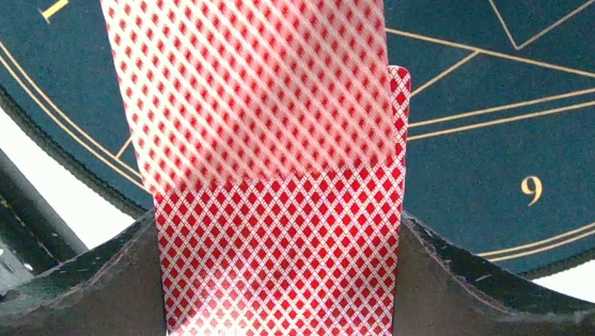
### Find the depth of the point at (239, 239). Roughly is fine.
Maybe 0.11 m.

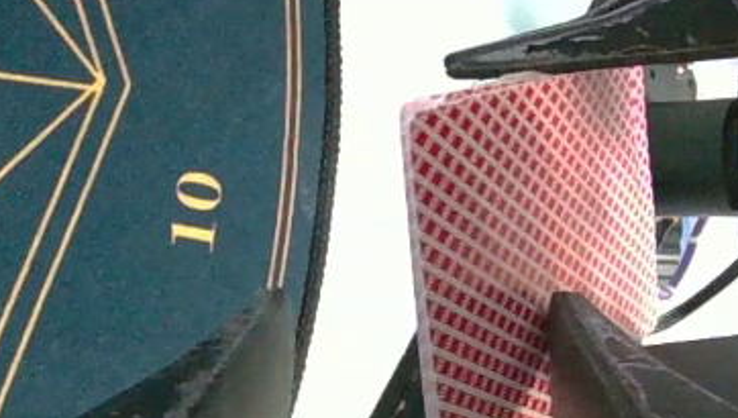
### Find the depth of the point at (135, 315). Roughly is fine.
Maybe 0.25 m.

